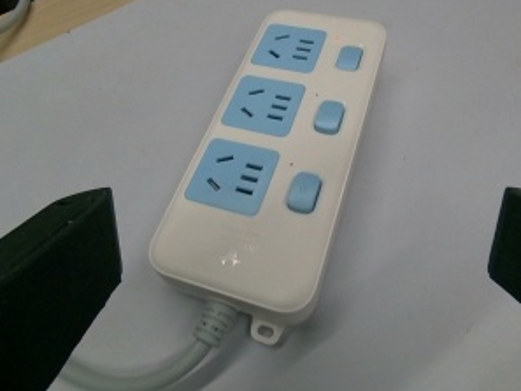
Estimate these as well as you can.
Query: teleop here, will the power strip located at 274,162 fit between the pads at 3 cm open?
(1) Yes
(2) No
Result: 2
Query: Which one is more in the foreground, the power strip located at 274,162 or the counter located at 474,92?
(1) the counter
(2) the power strip
Result: 2
